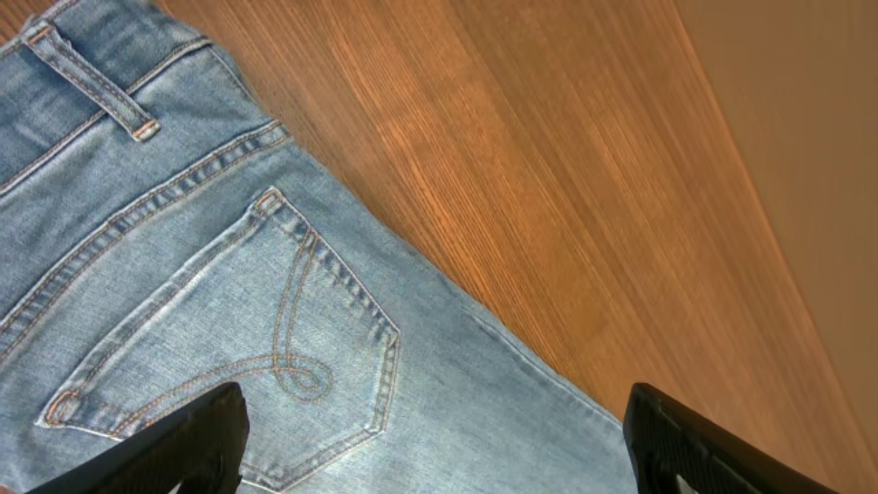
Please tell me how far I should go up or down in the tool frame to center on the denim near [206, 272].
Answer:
Down: 5.1 centimeters.
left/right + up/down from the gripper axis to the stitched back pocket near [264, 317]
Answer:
Left: 10.3 centimeters, down: 8.0 centimeters.
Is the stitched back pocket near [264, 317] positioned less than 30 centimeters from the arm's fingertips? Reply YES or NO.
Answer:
YES.
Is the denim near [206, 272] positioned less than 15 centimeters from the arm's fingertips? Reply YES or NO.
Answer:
NO.
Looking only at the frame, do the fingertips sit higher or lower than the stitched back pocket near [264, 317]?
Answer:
Lower.
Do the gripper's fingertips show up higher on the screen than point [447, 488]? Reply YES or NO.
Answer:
YES.
